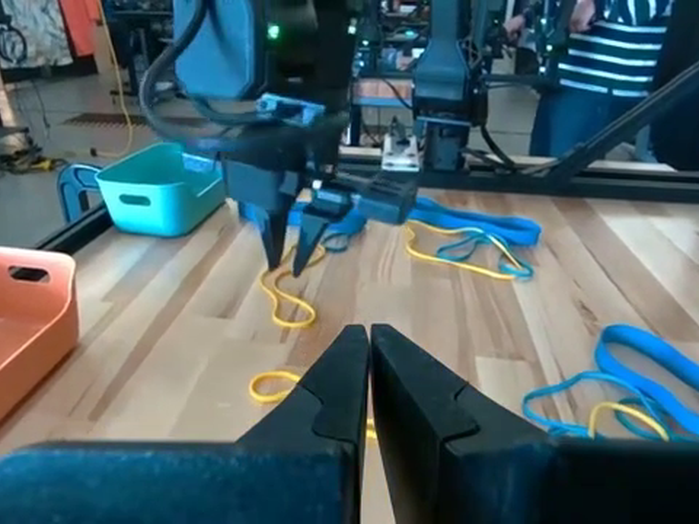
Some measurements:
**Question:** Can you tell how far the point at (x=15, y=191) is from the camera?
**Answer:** 115.1 inches, roughly.

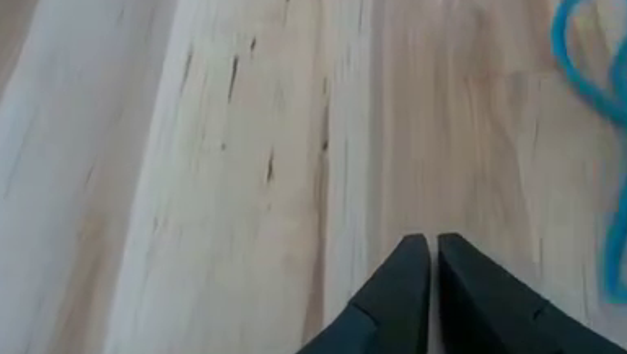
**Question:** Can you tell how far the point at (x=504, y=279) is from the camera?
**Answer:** 3.2 inches, roughly.

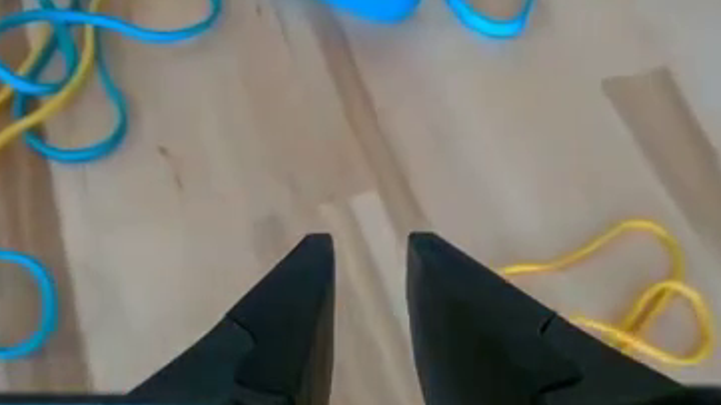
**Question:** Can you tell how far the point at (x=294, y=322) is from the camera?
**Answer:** 2.9 inches, roughly.

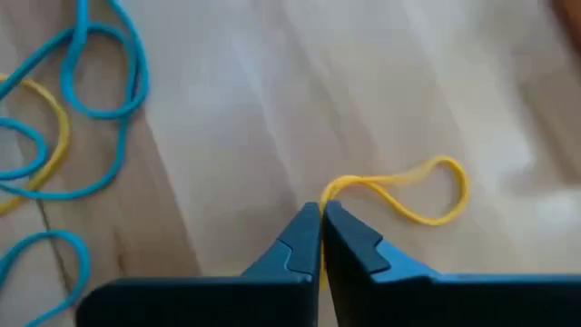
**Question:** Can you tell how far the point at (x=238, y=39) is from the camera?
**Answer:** 5.1 inches, roughly.

